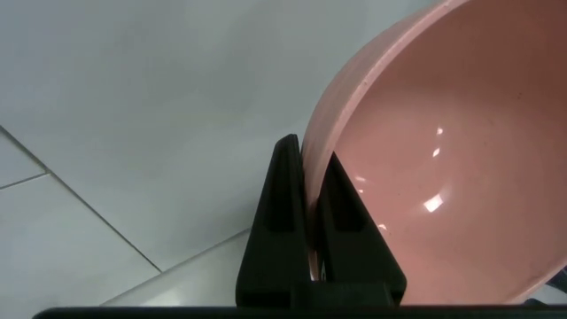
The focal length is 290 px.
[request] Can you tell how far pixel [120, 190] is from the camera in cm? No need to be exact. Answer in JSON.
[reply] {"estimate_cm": 25}
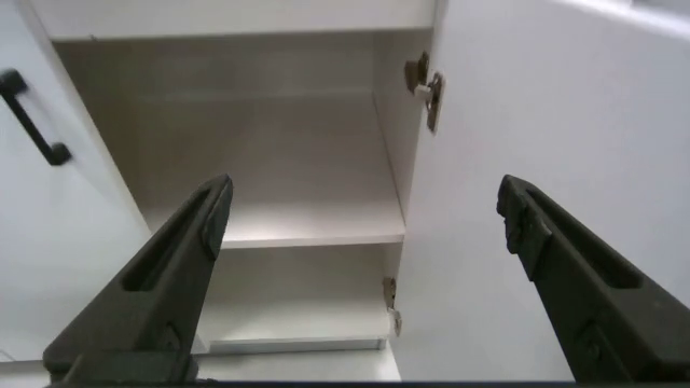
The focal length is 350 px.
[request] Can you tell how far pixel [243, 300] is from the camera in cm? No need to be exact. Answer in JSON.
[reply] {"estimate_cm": 75}
